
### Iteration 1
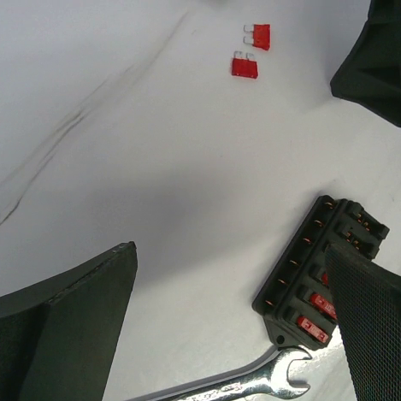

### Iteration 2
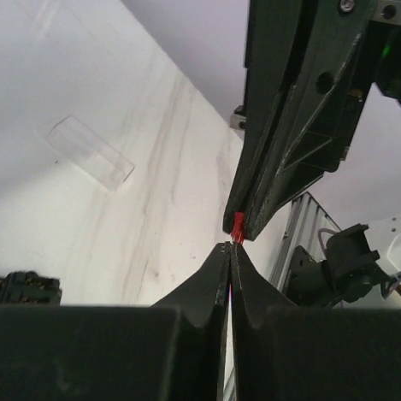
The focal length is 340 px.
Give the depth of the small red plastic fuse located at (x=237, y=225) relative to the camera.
6.2 in
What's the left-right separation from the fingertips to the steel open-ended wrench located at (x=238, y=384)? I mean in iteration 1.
0.5 in to the right
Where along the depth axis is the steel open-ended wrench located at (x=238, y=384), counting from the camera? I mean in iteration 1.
8.1 in
